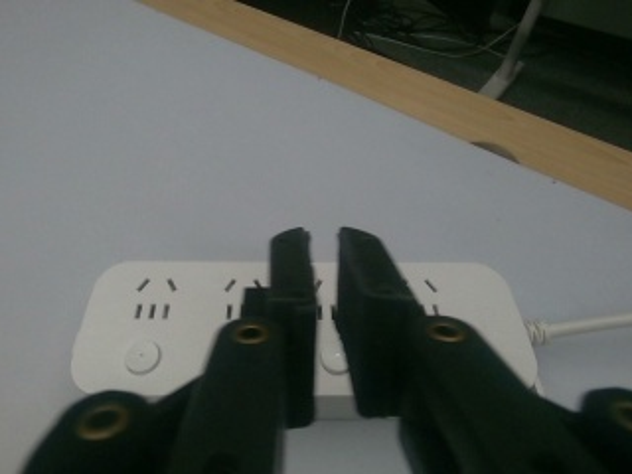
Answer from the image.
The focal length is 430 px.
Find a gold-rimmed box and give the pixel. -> I can't see the gold-rimmed box here.
How far would I have to move to get from the strip at (155, 326) to the surface at (510, 249) in a straight line? -> Approximately 21.0 cm.
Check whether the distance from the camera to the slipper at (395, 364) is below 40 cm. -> I can't see the slipper here.
